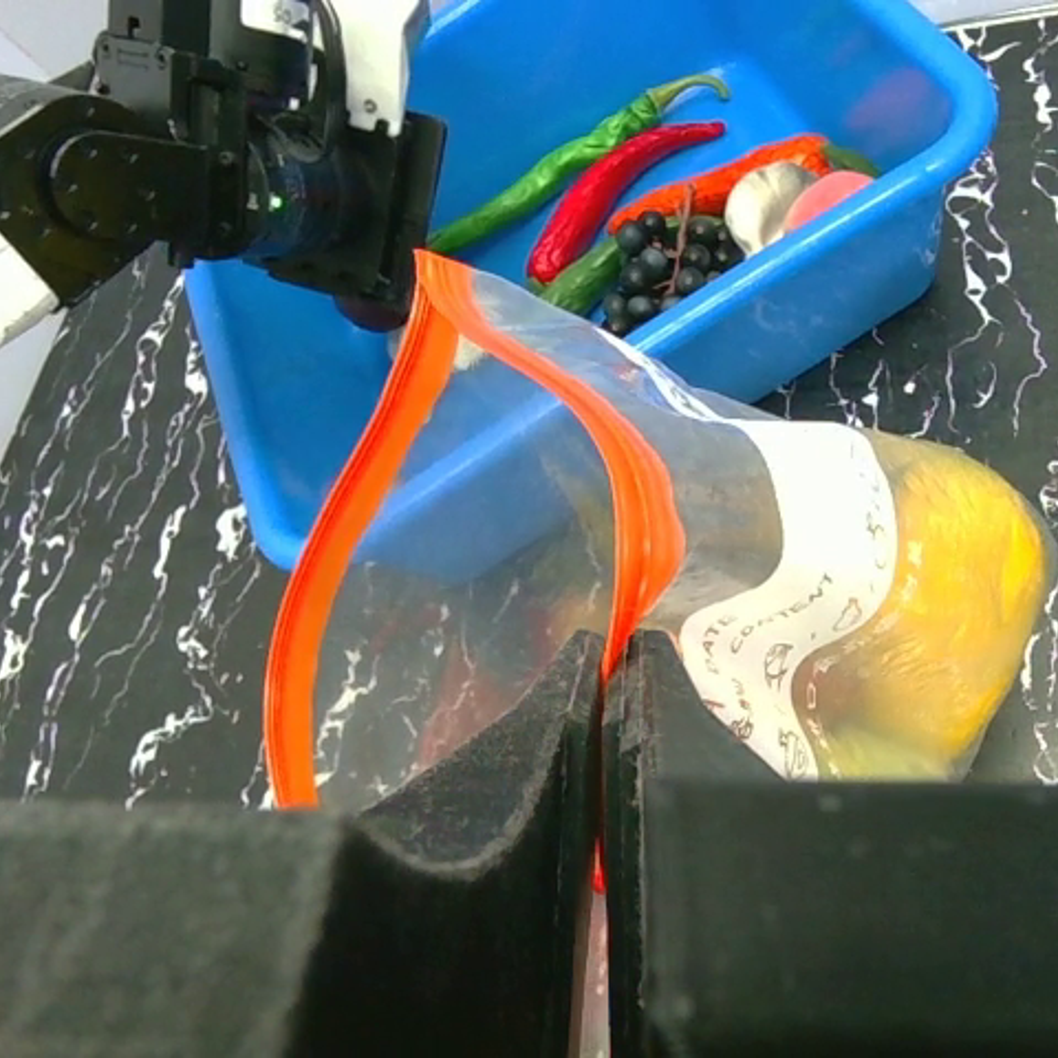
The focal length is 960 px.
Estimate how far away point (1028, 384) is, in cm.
48.5
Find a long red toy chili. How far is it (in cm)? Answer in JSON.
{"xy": [594, 197], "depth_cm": 60.1}
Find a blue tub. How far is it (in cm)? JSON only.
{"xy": [838, 67], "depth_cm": 51.1}
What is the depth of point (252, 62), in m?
0.375
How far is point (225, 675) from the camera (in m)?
0.585
